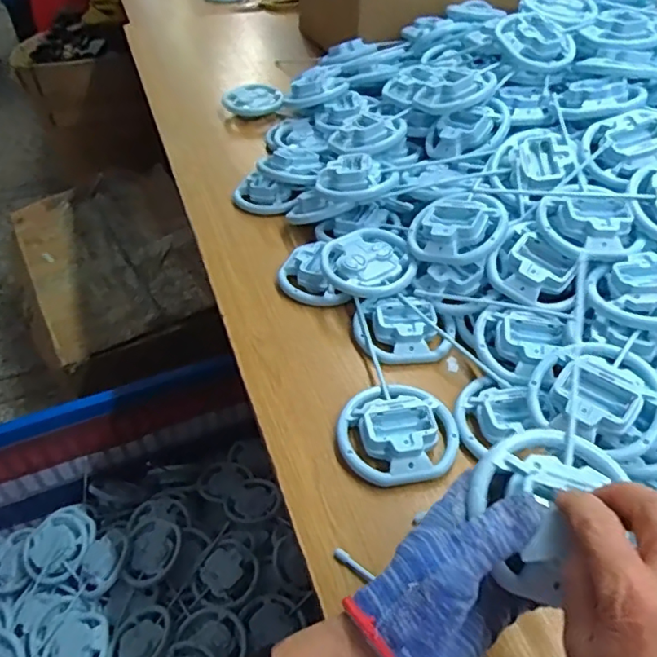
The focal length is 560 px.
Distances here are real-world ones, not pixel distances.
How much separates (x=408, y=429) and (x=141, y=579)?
590 mm

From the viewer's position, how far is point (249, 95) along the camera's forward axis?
1.032 meters

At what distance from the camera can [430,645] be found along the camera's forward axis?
28.4 cm

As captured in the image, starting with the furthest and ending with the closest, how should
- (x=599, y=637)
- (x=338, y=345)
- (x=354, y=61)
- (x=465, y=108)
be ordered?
(x=354, y=61) > (x=465, y=108) > (x=338, y=345) > (x=599, y=637)

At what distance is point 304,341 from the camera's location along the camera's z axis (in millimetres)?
597

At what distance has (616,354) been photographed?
48.6cm

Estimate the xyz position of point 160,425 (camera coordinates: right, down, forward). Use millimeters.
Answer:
(-316, 182, 1061)

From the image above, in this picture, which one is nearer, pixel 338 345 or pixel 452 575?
pixel 452 575

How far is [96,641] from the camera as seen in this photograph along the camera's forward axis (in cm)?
80.5

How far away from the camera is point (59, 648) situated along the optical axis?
83.3 centimetres

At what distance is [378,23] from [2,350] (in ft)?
4.513

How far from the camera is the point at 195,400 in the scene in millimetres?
1072

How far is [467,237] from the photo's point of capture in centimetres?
59.5

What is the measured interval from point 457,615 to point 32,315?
4.499 ft

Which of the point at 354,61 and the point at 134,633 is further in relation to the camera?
the point at 354,61

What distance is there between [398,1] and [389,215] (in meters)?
0.597

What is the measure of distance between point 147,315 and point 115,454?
376 mm

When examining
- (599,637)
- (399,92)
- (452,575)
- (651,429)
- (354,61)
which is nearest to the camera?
(599,637)

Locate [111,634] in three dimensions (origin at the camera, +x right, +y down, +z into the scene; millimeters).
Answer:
(-319, 450, 827)

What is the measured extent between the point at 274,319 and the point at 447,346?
0.622 feet

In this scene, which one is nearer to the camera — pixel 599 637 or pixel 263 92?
pixel 599 637

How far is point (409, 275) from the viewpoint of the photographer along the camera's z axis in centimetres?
61.5

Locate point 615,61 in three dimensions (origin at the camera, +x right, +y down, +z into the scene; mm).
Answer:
(357, -332, 701)
